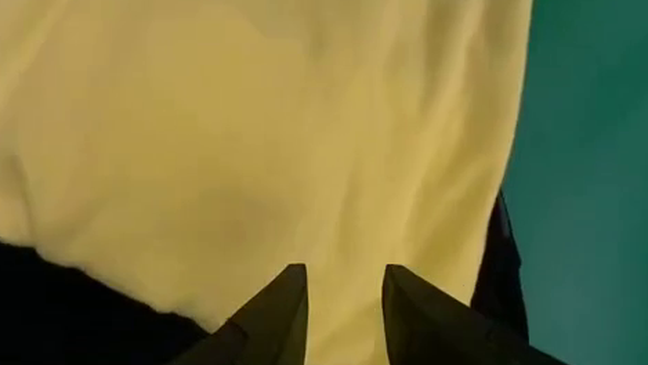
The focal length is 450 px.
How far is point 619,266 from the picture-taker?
0.212 metres

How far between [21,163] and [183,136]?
0.054 meters

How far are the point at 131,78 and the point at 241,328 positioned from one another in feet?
0.405

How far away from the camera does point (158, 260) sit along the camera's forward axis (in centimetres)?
15.3

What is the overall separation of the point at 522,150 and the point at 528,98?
27mm

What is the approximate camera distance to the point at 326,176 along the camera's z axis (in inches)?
7.01

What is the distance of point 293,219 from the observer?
0.560 ft

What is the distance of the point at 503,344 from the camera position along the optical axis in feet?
0.219

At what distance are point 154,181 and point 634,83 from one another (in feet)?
0.809

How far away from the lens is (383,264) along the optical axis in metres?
0.176

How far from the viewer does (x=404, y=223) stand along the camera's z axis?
0.183 m

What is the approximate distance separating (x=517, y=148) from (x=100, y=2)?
18.3cm

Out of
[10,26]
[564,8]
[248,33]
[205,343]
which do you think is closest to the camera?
[205,343]

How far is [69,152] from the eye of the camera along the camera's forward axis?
0.146 m

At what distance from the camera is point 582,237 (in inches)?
8.28

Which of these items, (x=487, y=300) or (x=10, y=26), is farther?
(x=487, y=300)

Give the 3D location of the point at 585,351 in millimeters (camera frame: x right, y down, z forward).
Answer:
(111, 73, 195)

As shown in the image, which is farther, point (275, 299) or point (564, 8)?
point (564, 8)

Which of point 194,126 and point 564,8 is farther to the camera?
point 564,8

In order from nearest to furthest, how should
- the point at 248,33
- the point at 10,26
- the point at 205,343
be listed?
the point at 205,343 < the point at 10,26 < the point at 248,33

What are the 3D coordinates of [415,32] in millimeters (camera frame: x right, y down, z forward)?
(39, -65, 202)

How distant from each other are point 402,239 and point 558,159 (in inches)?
3.65

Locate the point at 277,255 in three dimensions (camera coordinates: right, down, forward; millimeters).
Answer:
(-18, 27, 167)
